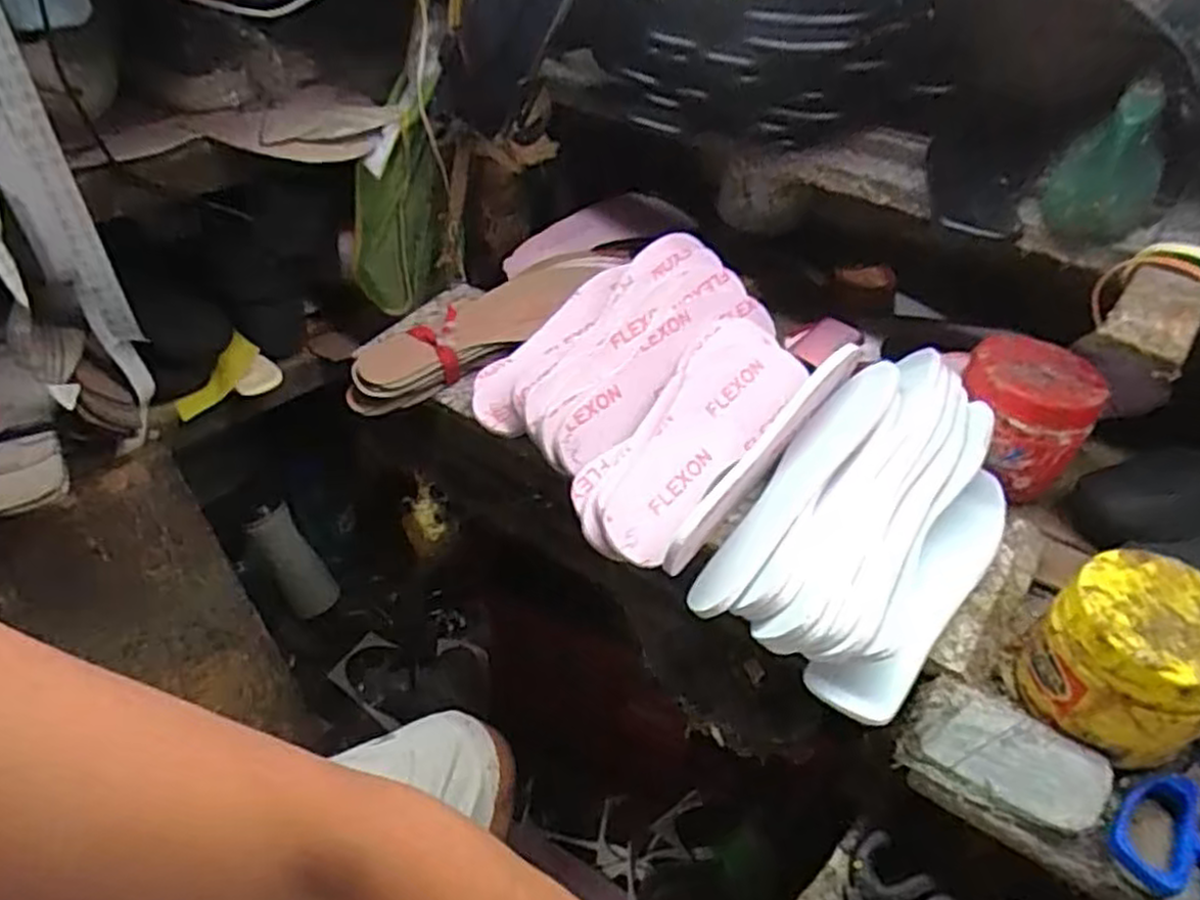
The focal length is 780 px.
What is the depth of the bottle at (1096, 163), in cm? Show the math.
Edge pixels: (1041, 217), (1165, 95)
True size ≈ 11.8 cm
Size in pixels = √((1165 - 1041)² + (217 - 95)²) = 174 px
Depth = focal length · true size / size in pixels = 780 · 11.8 / 174 = 52.9 cm
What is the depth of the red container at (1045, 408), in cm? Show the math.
Edge pixels: (1020, 334), (1020, 504)
True size ≈ 13.1 cm
Size in pixels = 504 - 334 = 170 px
Depth = focal length · true size / size in pixels = 780 · 13.1 / 170 = 60.1 cm
